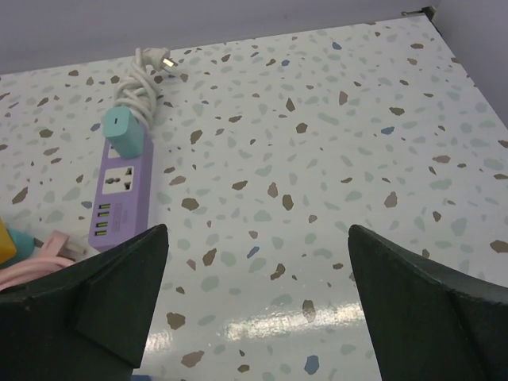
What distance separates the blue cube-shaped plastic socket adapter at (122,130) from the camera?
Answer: 0.330 metres
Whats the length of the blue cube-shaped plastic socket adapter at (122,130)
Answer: 0.057 metres
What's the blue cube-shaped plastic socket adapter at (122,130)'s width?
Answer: 0.039 metres
